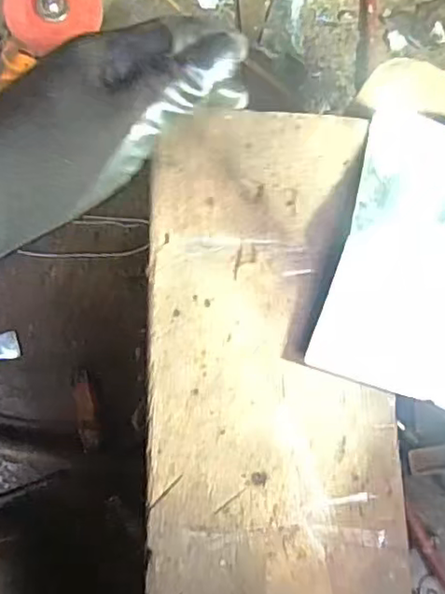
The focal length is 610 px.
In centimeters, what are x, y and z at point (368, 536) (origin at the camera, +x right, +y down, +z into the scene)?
(8.6, 14.1, 36.1)

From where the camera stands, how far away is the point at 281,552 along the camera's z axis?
0.353 metres

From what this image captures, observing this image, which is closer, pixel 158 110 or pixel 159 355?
pixel 158 110

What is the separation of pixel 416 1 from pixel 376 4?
0.053 metres

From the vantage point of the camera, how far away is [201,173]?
361 millimetres

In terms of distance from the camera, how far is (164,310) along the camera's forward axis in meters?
0.352

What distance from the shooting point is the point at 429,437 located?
662mm

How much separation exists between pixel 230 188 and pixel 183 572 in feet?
0.727

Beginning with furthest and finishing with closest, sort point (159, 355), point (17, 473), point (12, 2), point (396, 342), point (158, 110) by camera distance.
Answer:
point (17, 473), point (12, 2), point (396, 342), point (159, 355), point (158, 110)

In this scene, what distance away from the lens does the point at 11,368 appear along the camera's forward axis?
0.621m

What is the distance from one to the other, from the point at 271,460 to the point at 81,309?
345mm

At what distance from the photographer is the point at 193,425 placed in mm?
351

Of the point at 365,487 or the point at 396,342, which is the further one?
the point at 396,342

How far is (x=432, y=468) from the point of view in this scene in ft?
2.089

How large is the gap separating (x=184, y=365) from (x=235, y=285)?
56 millimetres

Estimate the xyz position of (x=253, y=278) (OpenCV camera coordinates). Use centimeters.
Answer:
(1.8, -1.1, 36.3)

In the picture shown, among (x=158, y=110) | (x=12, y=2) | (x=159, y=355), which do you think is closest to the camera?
(x=158, y=110)

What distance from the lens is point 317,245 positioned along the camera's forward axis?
1.206ft

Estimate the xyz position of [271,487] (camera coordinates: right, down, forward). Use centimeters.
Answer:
(2.8, 11.0, 35.5)

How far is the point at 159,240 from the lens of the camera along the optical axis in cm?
35.5

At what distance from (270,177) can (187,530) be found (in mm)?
211

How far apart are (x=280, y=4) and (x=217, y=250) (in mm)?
447

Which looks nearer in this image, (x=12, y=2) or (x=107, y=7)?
(x=12, y=2)
